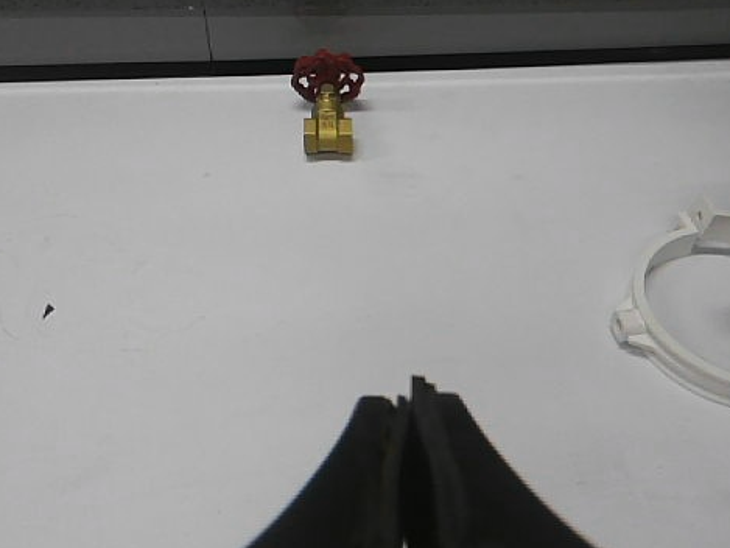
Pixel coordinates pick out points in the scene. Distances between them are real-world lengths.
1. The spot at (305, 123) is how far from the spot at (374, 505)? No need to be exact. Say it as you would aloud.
eighteen inches
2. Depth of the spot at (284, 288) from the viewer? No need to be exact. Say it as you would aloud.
eighteen inches
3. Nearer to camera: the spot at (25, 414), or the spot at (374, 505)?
the spot at (374, 505)
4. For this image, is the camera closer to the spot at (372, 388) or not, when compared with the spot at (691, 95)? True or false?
true
